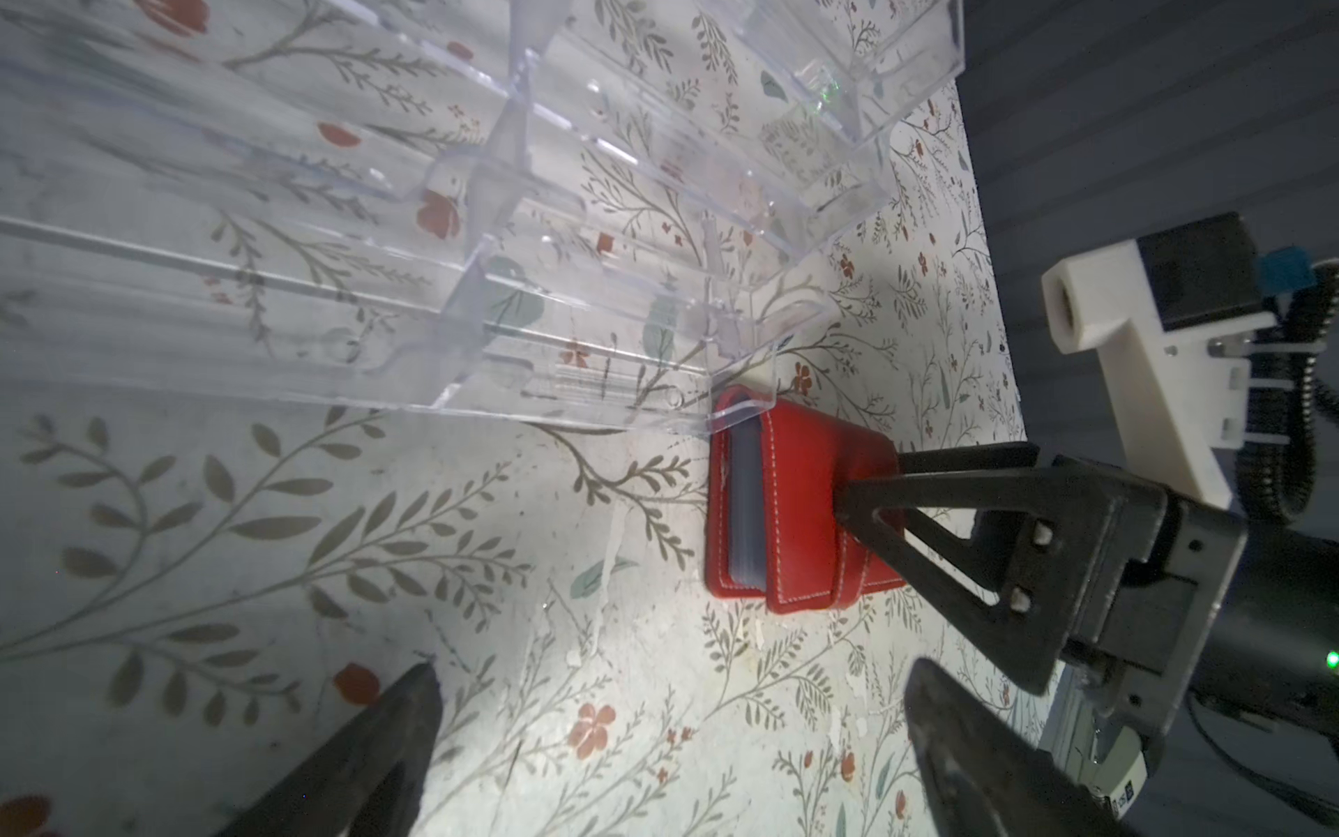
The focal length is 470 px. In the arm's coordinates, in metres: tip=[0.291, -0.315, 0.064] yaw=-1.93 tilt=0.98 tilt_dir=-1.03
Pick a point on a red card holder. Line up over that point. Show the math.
Red card holder: at (820, 451)
Going straight down, the gripper lands at: (553, 646)
Error right in the image ≈ 0.086 m
Error up in the image ≈ 0.057 m
Image right, in the arm's axes = (cos(yaw), sin(yaw)) = (cos(-1.93), sin(-1.93)) = (-0.352, -0.936)
Image up, in the arm's axes = (-sin(yaw), cos(yaw)) = (0.936, -0.352)
Move = error right × image right + error up × image up = 0.086 × (-0.352, -0.936) + 0.057 × (0.936, -0.352) = (0.023, -0.101) m
Target = tip + move = (0.291, -0.315) + (0.023, -0.101) = (0.314, -0.416) m
Length of the move = √(0.023² + (-0.101)²) = 0.104 m
Already lined up (within 0.02 m)? 0.104 ≥ 0.02, so no
